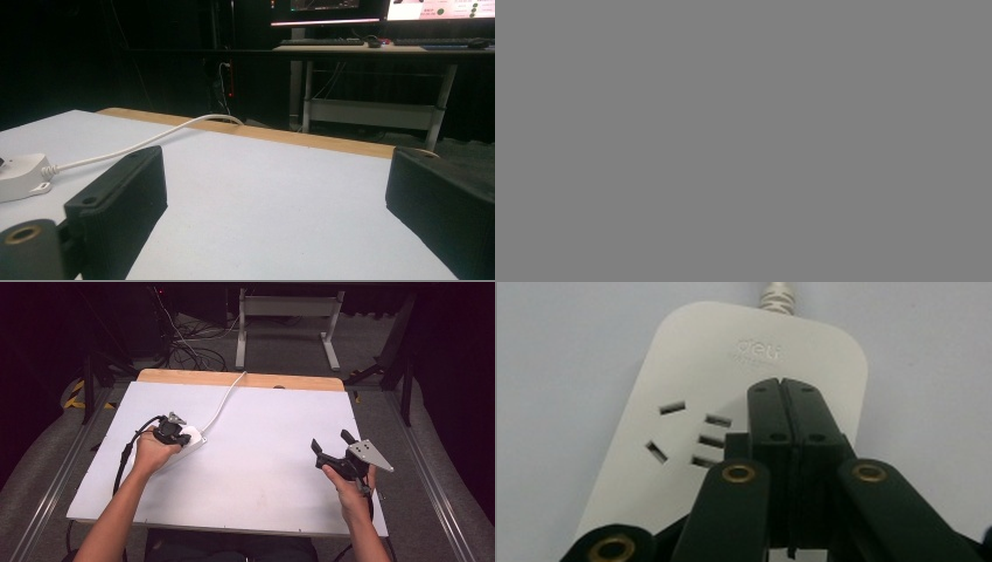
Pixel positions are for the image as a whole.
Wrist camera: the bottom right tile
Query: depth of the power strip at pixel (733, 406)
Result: 11.5 centimetres
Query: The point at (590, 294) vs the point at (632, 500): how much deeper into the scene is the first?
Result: 6.7 centimetres
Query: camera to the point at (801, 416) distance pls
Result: 8.9 centimetres
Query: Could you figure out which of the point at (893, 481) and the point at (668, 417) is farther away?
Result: The point at (668, 417)
